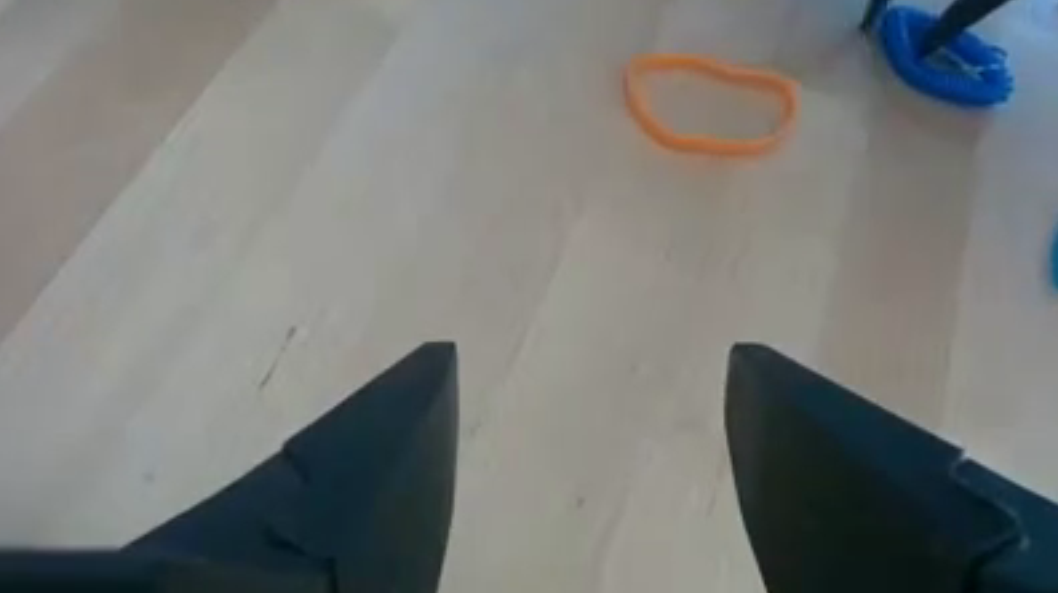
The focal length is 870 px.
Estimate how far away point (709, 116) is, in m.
0.34
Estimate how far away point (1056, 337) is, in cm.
31.7
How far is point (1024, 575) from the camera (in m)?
0.06
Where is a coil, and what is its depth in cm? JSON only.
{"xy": [952, 62], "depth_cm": 36.7}
